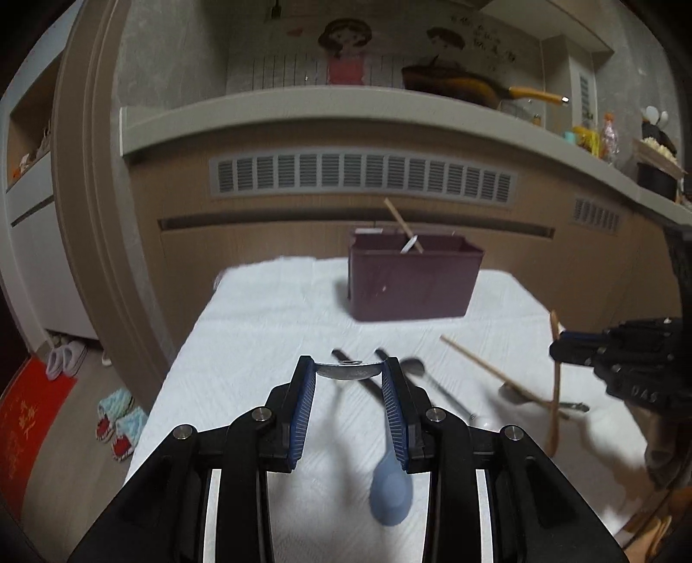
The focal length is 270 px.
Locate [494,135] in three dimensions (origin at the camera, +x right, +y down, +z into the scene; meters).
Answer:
(0.265, -0.280, 0.361)

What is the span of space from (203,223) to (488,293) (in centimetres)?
56.0

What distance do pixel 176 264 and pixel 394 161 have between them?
48.3 centimetres

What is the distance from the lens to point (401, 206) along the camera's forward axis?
0.454 meters

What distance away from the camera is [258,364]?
0.289 metres

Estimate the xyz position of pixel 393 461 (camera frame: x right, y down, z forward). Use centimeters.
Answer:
(3.7, 13.4, 18.0)

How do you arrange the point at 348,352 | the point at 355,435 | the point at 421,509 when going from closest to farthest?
the point at 421,509, the point at 355,435, the point at 348,352

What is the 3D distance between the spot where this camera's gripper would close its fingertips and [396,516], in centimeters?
13.8

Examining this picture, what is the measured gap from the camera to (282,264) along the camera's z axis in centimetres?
48.7

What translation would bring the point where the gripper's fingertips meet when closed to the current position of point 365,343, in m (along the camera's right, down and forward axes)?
(0.023, 0.029, 0.197)

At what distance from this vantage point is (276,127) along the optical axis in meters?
0.374

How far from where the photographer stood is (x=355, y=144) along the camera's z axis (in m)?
0.397

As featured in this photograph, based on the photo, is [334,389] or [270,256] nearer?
[334,389]

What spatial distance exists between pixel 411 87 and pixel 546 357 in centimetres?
72.8

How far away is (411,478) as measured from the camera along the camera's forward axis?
173mm

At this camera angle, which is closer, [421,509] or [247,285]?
[421,509]

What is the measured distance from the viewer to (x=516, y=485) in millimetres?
40

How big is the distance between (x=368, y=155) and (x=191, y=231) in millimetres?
365

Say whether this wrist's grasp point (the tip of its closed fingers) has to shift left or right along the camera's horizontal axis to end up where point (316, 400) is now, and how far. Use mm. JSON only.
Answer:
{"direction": "left", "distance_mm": 30}

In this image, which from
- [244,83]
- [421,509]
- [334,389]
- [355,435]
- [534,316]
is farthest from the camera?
[244,83]

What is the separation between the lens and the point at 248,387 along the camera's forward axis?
25.8cm

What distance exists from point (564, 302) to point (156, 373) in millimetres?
1094

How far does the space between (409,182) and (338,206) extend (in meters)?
0.133

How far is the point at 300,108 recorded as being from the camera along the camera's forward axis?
0.341 metres

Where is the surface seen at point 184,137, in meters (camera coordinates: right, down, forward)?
(-0.298, -0.285, 0.362)

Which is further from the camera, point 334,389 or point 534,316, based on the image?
point 534,316

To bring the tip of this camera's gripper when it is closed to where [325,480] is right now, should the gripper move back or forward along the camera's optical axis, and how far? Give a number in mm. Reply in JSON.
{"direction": "forward", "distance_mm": 46}
